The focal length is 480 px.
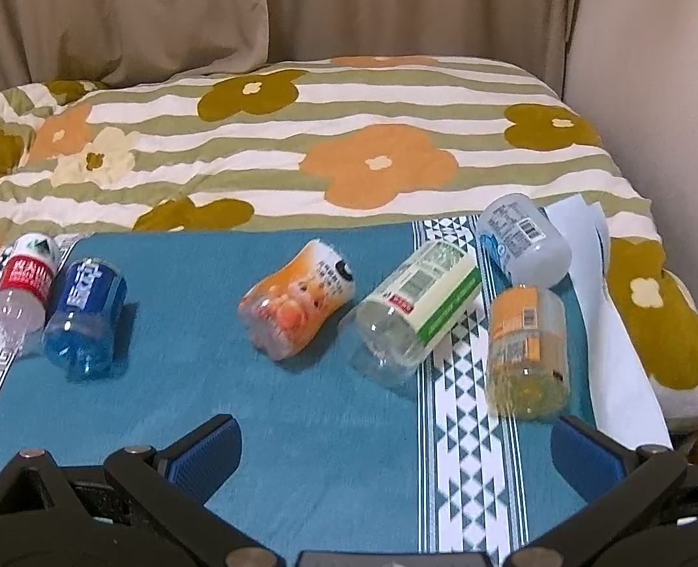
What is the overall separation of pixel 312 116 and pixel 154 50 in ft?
2.405

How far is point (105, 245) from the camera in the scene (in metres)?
0.506

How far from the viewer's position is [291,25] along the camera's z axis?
134.4 centimetres

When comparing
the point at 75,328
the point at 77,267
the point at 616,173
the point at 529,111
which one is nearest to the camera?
the point at 75,328

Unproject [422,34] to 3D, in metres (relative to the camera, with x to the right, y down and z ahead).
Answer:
(0.211, -0.768, 1.352)

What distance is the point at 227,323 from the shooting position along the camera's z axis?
0.409 meters

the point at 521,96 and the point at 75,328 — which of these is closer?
the point at 75,328

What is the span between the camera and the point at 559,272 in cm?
38.3

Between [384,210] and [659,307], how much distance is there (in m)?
0.457

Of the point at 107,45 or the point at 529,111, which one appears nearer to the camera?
the point at 529,111

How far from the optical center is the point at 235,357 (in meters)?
0.384

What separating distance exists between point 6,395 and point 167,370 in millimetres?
180

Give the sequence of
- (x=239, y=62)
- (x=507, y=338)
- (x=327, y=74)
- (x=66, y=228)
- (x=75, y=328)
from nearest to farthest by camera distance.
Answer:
(x=507, y=338) < (x=75, y=328) < (x=66, y=228) < (x=327, y=74) < (x=239, y=62)

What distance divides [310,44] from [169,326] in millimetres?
1242

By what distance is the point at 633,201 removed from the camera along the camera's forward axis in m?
0.702

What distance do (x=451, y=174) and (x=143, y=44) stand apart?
3.698 ft

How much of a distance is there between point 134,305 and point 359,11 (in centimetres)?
123.6

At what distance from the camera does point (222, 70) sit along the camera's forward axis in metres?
1.288

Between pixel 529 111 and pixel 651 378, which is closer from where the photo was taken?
pixel 651 378

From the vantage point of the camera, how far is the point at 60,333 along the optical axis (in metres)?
0.343

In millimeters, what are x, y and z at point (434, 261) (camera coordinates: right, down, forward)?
(63, -16, 357)

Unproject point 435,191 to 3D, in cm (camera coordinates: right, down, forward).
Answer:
(14.7, -15.9, 82.2)

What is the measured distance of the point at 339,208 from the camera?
32.06 inches
